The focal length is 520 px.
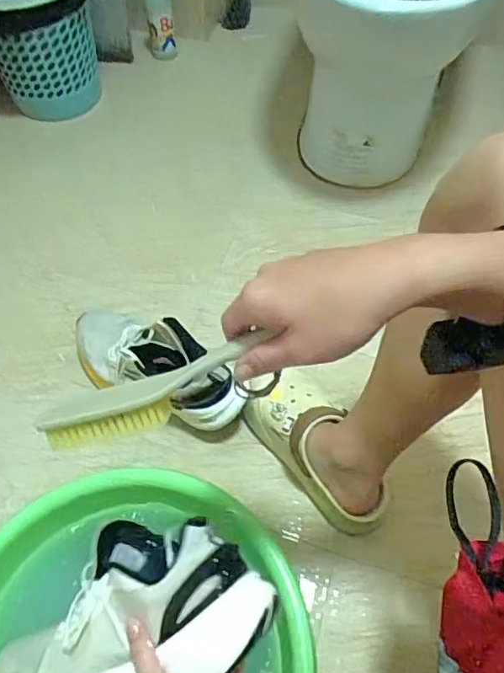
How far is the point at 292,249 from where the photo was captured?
98.5 cm

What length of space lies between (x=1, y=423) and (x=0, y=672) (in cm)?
33.8

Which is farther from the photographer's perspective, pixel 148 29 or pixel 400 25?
pixel 148 29

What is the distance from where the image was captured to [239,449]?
2.428 feet

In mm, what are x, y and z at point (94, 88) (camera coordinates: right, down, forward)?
(-324, -511, 1051)

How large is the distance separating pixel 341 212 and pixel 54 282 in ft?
1.763

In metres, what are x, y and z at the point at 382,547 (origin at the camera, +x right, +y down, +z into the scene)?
(0.164, 0.264, 0.670)

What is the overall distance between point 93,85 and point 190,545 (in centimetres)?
95.0

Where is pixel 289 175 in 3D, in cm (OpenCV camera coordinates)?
(7.2, -31.1, 99.6)

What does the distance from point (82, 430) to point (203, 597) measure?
18.6 centimetres

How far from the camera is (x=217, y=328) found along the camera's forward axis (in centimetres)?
83.7

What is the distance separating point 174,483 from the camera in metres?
0.594

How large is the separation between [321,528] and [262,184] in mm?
607

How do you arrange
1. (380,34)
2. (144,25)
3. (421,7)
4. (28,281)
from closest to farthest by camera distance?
(421,7), (380,34), (28,281), (144,25)

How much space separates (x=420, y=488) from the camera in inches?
28.10

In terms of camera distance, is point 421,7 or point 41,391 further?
point 41,391

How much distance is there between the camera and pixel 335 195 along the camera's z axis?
999 millimetres

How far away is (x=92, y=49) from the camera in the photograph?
1.017 meters

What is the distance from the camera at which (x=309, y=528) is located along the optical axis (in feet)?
2.235

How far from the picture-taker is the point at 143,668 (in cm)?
42.9

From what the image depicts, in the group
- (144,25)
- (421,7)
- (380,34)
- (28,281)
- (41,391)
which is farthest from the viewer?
(144,25)

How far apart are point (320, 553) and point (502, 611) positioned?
0.344 metres

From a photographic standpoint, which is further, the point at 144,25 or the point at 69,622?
the point at 144,25
